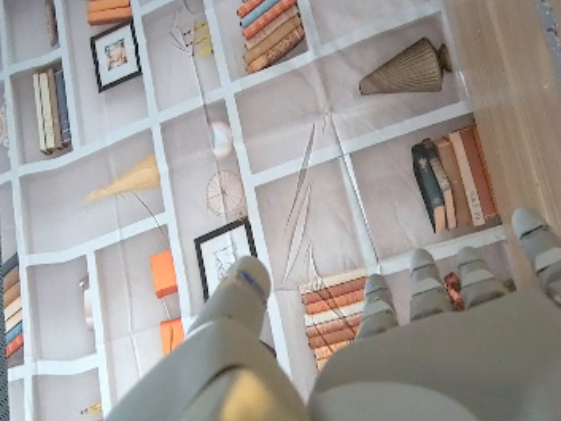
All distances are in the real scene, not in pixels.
Straight-line distance, the spot at (386, 178) to the spot at (439, 245): 11.1cm.
From the viewpoint of this photo, the spot at (42, 156) is 73.6cm away.
The distance of the spot at (40, 299) from the spot at (401, 243) is about 59.8cm.
The spot at (437, 132) sits 45.4cm from the camera.
Measured from the camera, the spot at (293, 320) is 49.0cm away.
The range from the camera to the spot at (386, 178) is 47.1cm.
